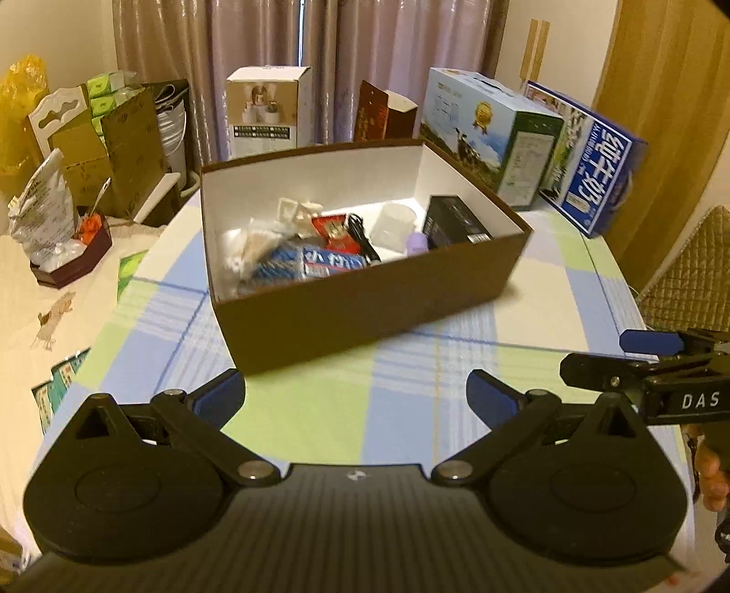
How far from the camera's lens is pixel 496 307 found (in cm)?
42.4

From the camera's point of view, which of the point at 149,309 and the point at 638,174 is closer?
the point at 149,309

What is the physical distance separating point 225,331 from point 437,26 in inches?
57.27

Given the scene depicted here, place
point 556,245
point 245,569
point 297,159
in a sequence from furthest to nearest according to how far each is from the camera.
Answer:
point 556,245, point 297,159, point 245,569

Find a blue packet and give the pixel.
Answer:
(330, 265)

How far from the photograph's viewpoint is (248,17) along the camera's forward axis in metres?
1.07

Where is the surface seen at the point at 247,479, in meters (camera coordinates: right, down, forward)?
(-0.021, 0.037, 0.057)

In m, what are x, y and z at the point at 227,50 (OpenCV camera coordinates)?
(-0.577, -1.067, 1.164)

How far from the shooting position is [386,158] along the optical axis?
19.51 inches

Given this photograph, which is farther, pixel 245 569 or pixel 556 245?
pixel 556 245

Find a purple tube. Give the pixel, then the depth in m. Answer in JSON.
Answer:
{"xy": [418, 241], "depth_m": 0.454}

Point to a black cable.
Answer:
(362, 235)

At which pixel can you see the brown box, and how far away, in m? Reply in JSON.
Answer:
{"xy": [365, 292], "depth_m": 0.305}

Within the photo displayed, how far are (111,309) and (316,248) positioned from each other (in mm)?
633

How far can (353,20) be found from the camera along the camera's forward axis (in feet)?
3.48

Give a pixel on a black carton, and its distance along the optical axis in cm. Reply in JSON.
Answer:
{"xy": [456, 221], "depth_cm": 40.8}

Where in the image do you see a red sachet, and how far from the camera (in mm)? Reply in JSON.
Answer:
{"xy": [330, 228], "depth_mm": 457}

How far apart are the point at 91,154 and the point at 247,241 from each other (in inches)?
35.11

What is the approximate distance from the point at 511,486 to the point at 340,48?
154.7cm

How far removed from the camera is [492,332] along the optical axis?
39.7cm

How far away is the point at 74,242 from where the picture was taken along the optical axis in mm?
755

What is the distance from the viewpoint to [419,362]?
1.191 ft

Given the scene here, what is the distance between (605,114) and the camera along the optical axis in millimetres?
517
